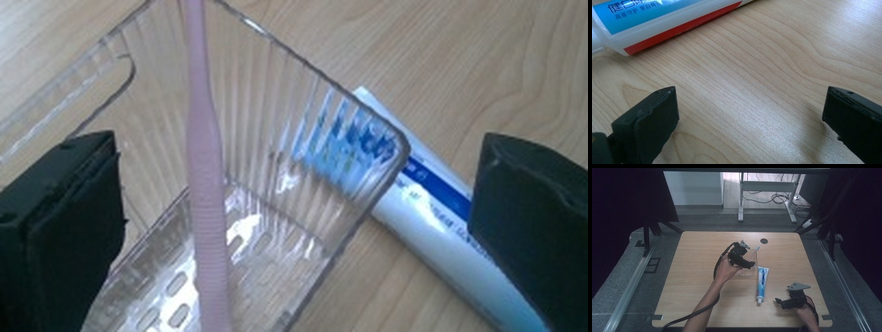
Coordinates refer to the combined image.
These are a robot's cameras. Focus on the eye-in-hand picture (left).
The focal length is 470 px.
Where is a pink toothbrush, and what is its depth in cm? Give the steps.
Position in the image: (208, 189)
Edges: (186, 150), (220, 148)
Size in the image = sqrt((220 - 186)**2 + (150 - 148)**2) = 34 px
Real size ~ 1.2 cm
Distance from the camera = focal length * real size / size in the image = 470 * 1.2 / 34 = 16.6 cm
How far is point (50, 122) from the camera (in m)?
0.136
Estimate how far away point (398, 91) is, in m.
0.272
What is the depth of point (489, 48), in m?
0.290
